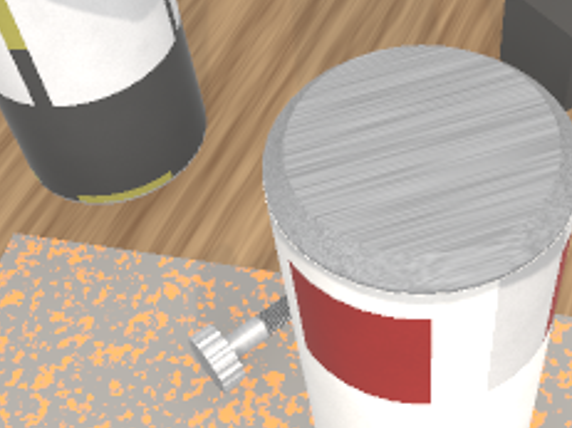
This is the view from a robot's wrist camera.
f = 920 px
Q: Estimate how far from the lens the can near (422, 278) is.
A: Approx. 0.14 metres
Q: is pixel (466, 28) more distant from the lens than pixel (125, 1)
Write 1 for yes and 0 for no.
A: 1
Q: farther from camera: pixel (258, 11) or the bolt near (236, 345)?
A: Pixel (258, 11)
